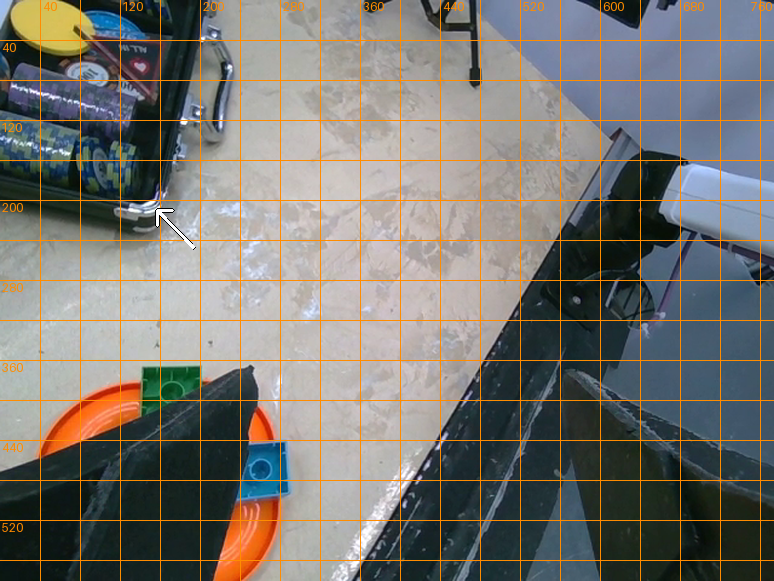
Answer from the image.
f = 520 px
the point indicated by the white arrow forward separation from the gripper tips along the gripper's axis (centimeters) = 19
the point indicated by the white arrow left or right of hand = left
